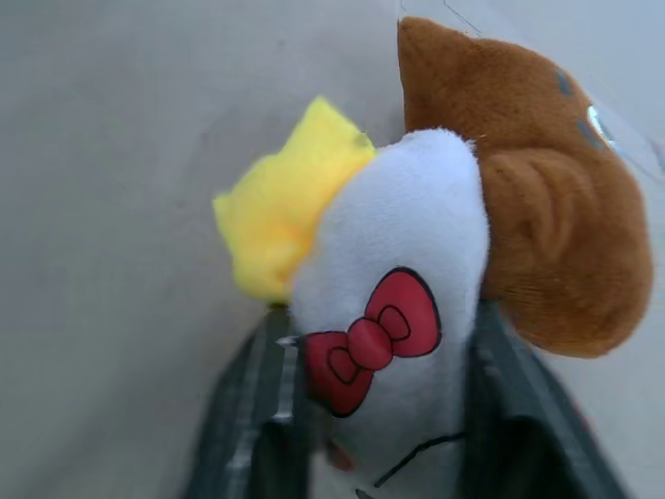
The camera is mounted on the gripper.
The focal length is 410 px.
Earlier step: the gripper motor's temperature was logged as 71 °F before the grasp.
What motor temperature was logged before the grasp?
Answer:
The motor temperature was logged as 71 °F.
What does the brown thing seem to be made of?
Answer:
Soft plush fabric
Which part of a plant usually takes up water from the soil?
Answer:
The roots usually take up water from the soil.
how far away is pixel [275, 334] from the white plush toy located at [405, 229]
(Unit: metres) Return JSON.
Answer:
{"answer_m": 0.030}
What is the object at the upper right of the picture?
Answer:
A brown plush toy
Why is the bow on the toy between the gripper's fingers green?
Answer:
The bow isn't green; it's red with dark outlines.
